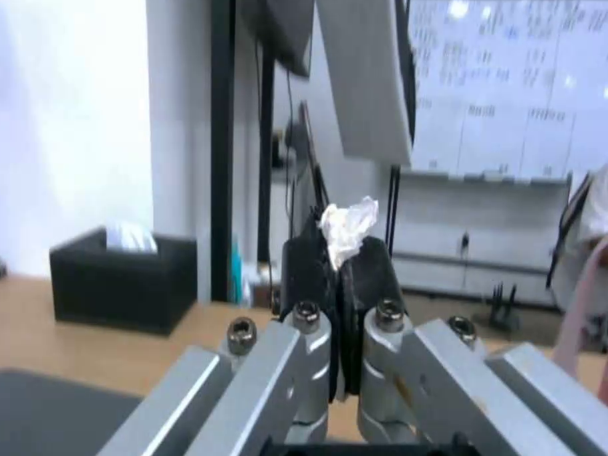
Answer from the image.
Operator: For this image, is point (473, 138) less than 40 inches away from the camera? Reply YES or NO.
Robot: NO.
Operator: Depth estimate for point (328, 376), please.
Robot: The distance between the lens and point (328, 376) is 3.7 inches.
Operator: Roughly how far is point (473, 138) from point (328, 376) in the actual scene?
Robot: Point (328, 376) lies at a distance from point (473, 138) of about 103.9 inches.
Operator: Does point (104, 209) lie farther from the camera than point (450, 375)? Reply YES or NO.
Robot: YES.
